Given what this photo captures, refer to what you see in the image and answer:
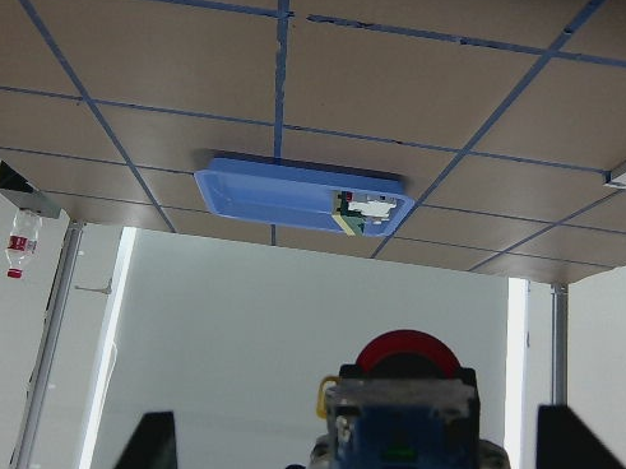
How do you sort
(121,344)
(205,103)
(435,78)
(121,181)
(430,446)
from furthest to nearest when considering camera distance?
(121,344)
(121,181)
(205,103)
(435,78)
(430,446)

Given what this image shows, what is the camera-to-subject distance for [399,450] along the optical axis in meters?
0.180

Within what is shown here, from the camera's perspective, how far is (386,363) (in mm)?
260

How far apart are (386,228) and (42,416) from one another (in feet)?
2.917

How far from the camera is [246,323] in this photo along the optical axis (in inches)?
96.50

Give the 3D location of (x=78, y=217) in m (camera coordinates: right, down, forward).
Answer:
(-0.549, -0.040, 1.383)

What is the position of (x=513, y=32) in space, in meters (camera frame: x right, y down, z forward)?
(0.171, -0.172, 0.499)

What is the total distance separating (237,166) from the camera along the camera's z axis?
87.4cm

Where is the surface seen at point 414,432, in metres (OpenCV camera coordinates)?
(0.030, 0.059, 0.180)

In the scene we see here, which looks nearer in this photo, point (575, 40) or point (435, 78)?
point (575, 40)

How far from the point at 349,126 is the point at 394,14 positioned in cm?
23.5

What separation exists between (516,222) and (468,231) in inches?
4.26

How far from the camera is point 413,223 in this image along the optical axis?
110.6cm

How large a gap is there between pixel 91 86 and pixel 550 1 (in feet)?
1.665

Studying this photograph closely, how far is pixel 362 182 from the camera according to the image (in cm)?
87.5

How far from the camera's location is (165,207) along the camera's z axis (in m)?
1.205

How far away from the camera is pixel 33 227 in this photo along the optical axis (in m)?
1.415

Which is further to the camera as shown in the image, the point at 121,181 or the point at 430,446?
the point at 121,181

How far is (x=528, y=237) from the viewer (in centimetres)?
111.3

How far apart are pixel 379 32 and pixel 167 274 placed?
2.097 m

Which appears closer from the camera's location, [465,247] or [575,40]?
[575,40]

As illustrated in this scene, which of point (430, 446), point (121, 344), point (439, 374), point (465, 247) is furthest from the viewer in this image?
point (121, 344)
